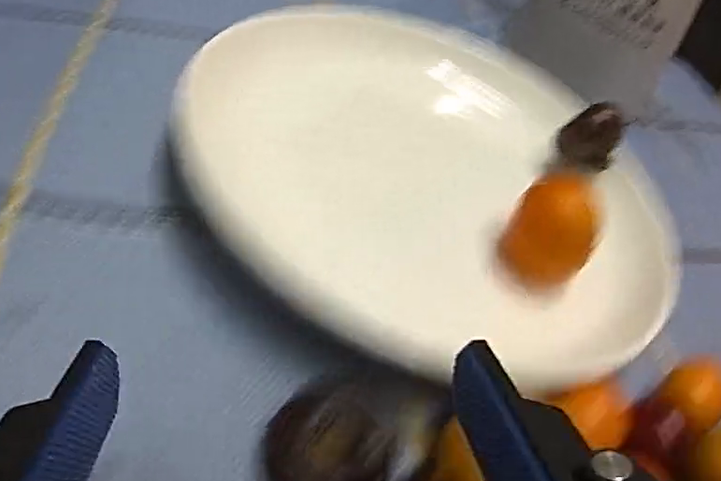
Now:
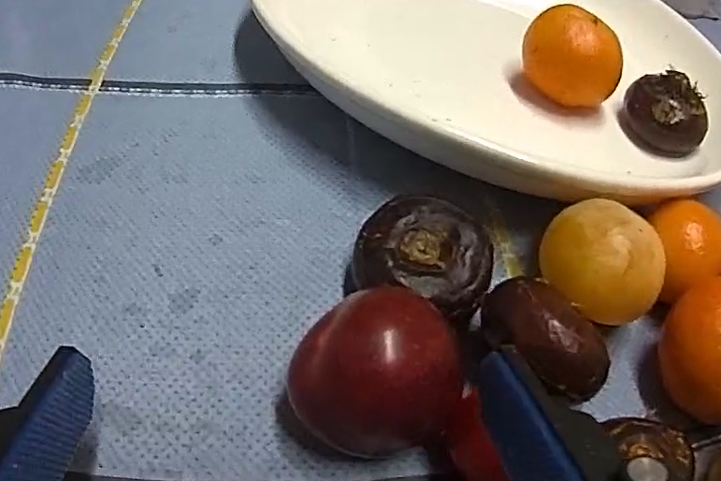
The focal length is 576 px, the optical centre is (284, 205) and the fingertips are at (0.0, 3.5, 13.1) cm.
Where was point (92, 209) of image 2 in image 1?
[9, 363]
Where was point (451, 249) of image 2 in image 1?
[354, 452]
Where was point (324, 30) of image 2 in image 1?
[253, 169]
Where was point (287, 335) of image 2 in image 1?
out of view
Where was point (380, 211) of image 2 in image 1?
[289, 404]
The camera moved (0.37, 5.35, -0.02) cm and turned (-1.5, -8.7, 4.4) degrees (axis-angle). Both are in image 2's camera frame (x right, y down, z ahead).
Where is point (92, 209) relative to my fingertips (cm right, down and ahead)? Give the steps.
Match in image 1: (9, 363)
Lens distortion: too large to triangulate
Estimated depth ≈ 18.9 cm
Right of the camera ≈ -6.6 cm
Down from the camera ≈ 0.1 cm
From the fingertips = (right, down, depth) - fingertips = (-6.6, 0.1, 18.9) - (0.0, 3.5, 13.1) = (-6.6, -3.4, 5.8) cm
Would closing now pinch that exact spot? no
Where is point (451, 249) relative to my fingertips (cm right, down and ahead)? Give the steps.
Match in image 1: (354, 452)
Lens distortion: too large to triangulate
Estimated depth ≈ 15.5 cm
Right of the camera = (x - centre x) · depth / focal length = (451 - 284) · 15.5 / 576 = 4.5 cm
Down from the camera = (y - centre y) · depth / focal length = (249 - 205) · 15.5 / 576 = 1.2 cm
From the fingertips = (right, down, depth) - fingertips = (4.5, 1.2, 15.5) - (0.0, 3.5, 13.1) = (4.5, -2.3, 2.4) cm
Would closing now pinch that exact spot? no
